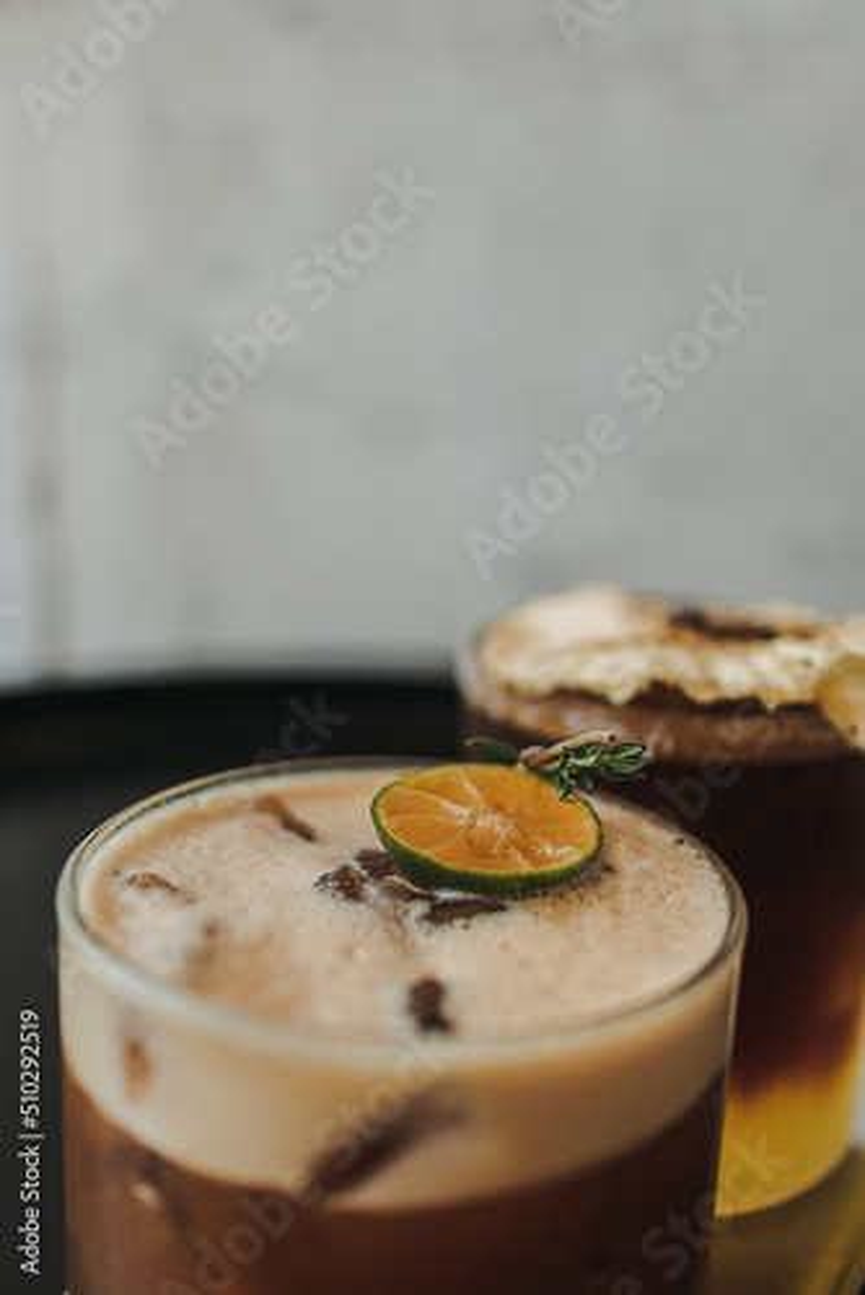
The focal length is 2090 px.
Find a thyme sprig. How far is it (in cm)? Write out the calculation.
Location: (571, 760)
Endpoints: (470, 749), (643, 762)
Size in pixels = √((643 − 470)² + (762 − 749)²) = 173 px
Real size ≈ 2.5 cm
Distance = focal length × real size / size in pixels = 2090 × 2.5 / 173 = 30.2 cm
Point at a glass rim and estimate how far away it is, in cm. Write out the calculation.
Location: (340, 1037)
Endpoints: (60, 912), (734, 959)
Size in pixels = √((734 − 60)² + (959 − 912)²) = 676 px
Real size ≈ 7.9 cm
Distance = focal length × real size / size in pixels = 2090 × 7.9 / 676 = 24.4 cm
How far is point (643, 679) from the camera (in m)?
0.346
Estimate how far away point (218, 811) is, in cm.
30.2
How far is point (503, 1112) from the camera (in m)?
0.242
